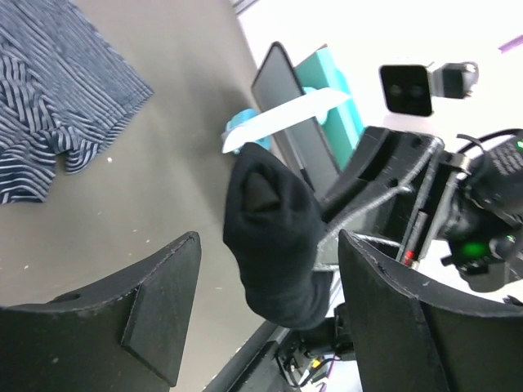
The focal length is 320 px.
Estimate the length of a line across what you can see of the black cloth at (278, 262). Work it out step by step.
Actual size ≈ 10.7 cm
Edges: (261, 147), (288, 327)
Size in pixels = √((288 - 261)² + (327 - 147)²) = 182 px
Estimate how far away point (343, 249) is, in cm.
13.6
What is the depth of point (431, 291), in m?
0.078
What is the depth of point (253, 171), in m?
0.181
